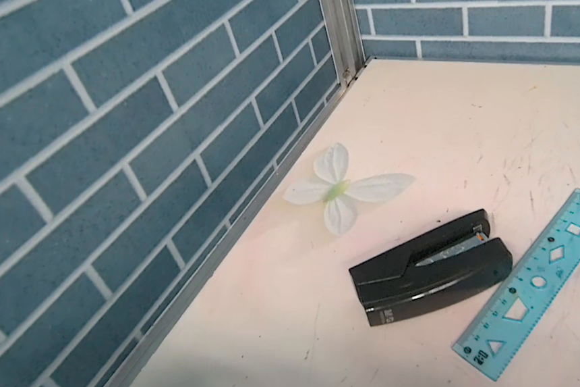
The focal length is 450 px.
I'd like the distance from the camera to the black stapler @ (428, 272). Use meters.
0.288 meters
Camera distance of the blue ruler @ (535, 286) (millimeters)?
293 millimeters
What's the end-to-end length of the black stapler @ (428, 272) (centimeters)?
9.8 centimeters
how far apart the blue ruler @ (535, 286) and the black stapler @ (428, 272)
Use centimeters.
7.1 centimeters
